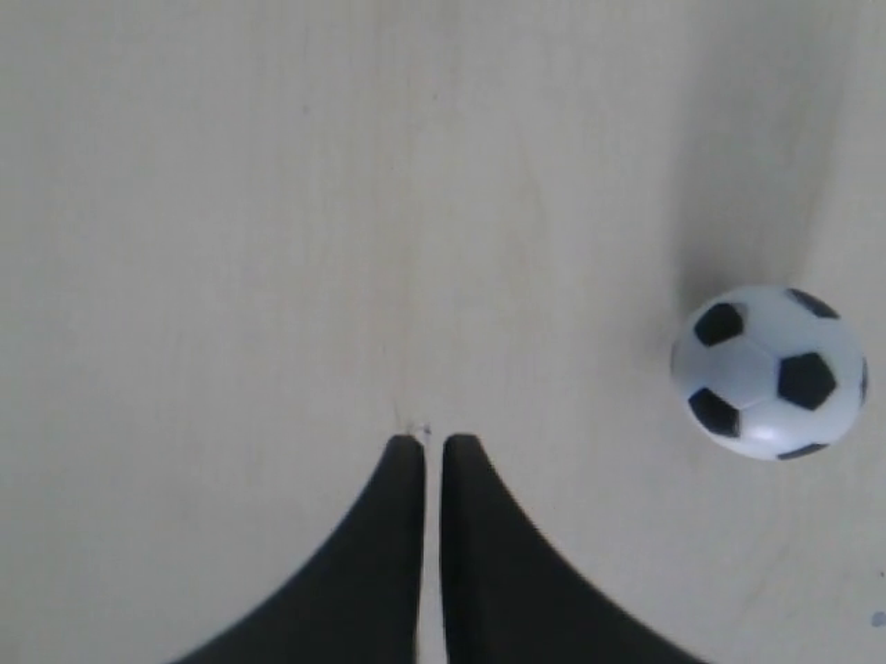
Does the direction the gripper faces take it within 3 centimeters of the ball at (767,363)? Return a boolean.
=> False
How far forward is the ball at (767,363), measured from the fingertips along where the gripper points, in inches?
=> 0.5
